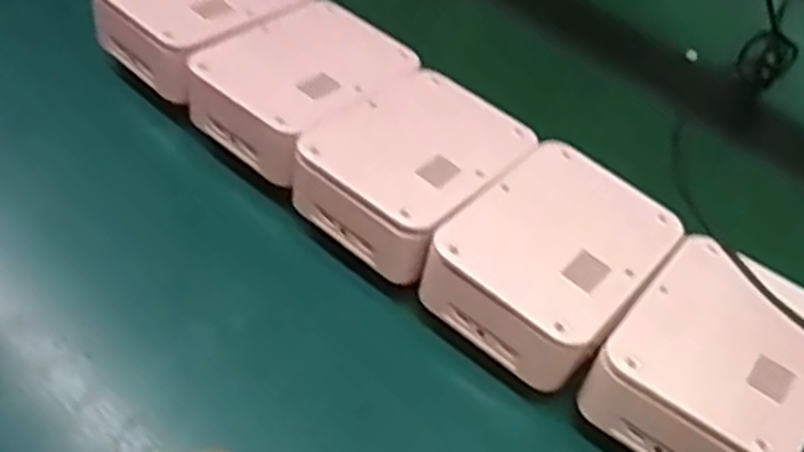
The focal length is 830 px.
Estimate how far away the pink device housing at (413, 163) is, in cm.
50.1
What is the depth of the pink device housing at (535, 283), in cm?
46.3
